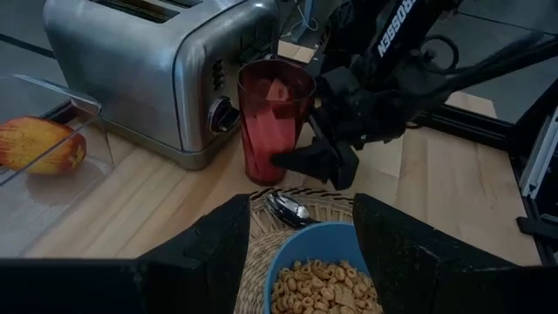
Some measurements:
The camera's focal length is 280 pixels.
Input: From this photo, how wide is the dark red cup? (in centimeters) No need to be exact. Tell me briefly.
Output: I'd put it at 7 centimeters.
Input: Could you estimate how far the fruit located at x=30, y=134 is from the camera? (in centimeters) No need to be exact. Tell me briefly.
Output: Roughly 33 centimeters from the viewpoint.
Input: how long is the dark red cup
(in centimeters) No need to be exact. Tell me briefly.
Output: close to 16 centimeters
Input: How far away does the dark red cup sit from the point where this was shot? (in centimeters) No need to be exact. Tell me briefly.
Output: Roughly 35 centimeters.
